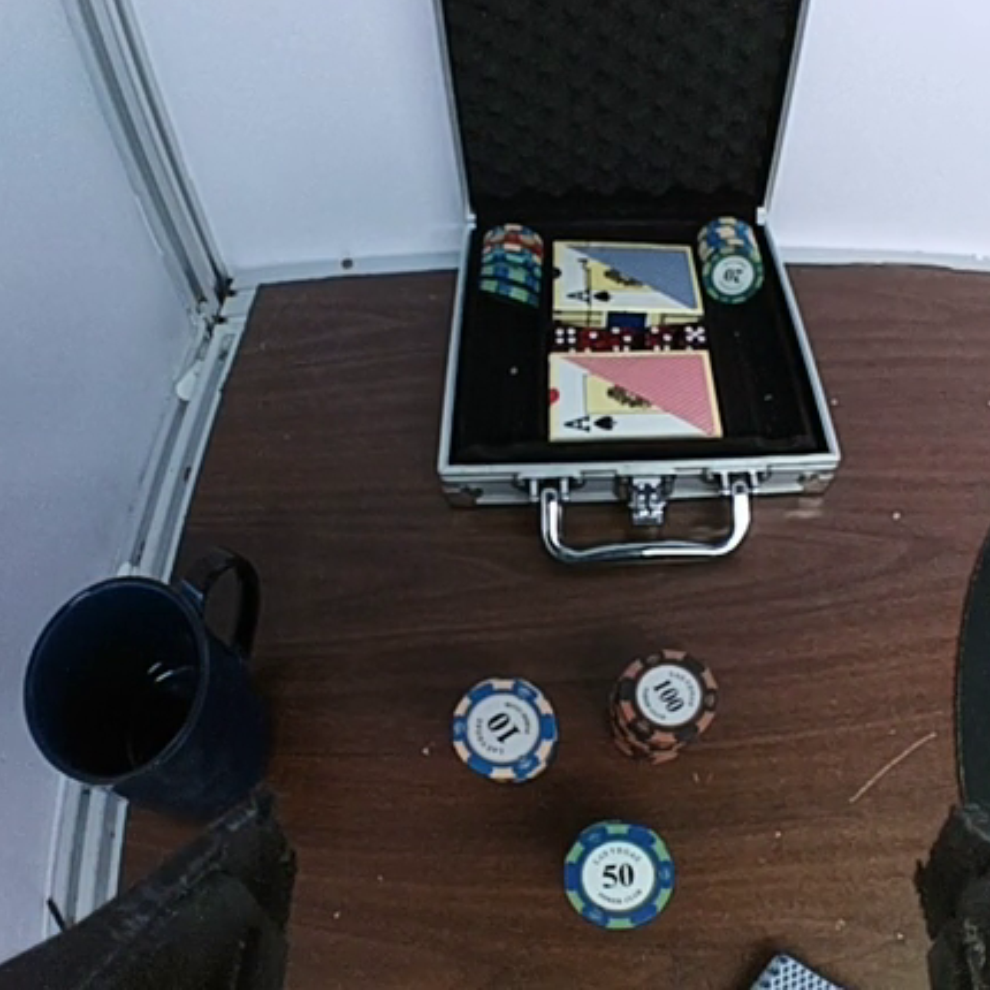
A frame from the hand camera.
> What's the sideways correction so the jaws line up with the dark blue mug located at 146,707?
left 22.2 cm
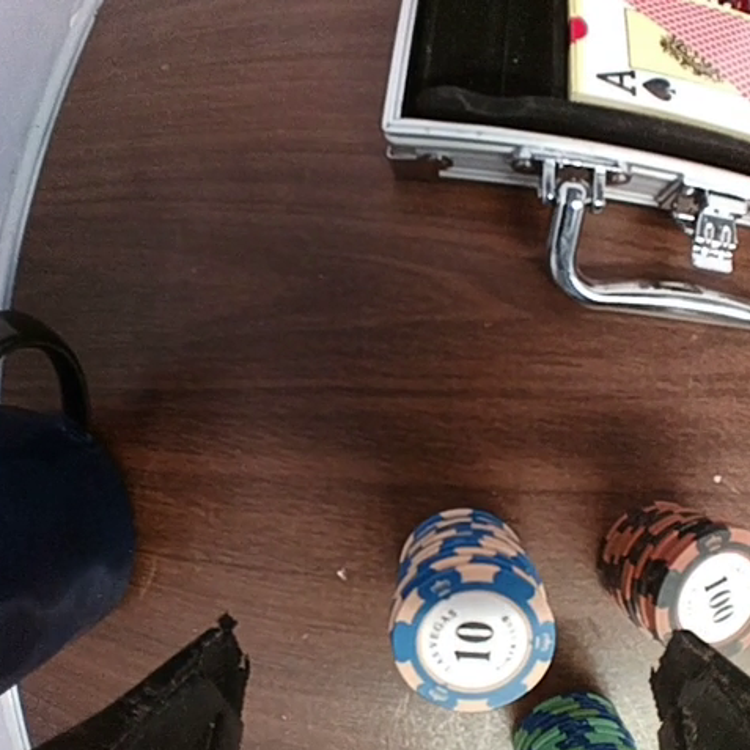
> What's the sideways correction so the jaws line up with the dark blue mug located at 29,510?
left 10.8 cm
